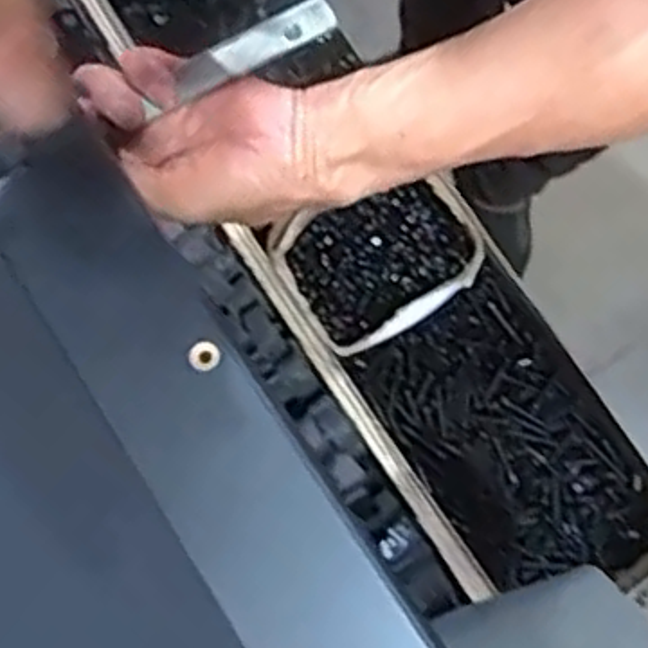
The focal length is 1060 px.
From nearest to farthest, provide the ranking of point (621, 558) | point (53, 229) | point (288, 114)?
1. point (53, 229)
2. point (288, 114)
3. point (621, 558)

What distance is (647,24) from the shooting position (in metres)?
0.42

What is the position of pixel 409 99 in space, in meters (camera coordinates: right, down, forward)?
(0.040, -0.105, 0.489)

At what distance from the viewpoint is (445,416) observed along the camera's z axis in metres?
0.70

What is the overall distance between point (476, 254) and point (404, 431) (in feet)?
0.41

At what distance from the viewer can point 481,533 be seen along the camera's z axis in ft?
2.29

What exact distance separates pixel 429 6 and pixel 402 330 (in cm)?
67.5

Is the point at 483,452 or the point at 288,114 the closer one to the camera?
the point at 288,114

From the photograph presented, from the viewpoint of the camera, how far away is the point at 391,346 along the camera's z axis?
2.324ft

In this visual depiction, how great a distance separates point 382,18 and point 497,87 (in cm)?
86.4

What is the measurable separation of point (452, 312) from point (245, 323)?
14.4 cm

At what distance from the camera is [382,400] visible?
2.313 feet

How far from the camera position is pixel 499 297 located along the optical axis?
712 millimetres

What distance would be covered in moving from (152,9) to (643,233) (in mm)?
812

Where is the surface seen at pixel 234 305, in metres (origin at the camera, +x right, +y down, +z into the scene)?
(-0.055, -0.013, 0.670)

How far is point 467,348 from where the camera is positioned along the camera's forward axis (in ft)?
2.32

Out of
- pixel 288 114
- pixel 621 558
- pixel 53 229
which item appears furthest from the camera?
pixel 621 558

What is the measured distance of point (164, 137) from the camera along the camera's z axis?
536 mm

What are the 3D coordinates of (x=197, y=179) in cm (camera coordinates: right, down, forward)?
(-6.0, -7.0, 50.8)

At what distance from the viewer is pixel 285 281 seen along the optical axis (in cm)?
68.8

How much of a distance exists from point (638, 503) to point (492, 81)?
0.34 metres

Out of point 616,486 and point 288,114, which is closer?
point 288,114
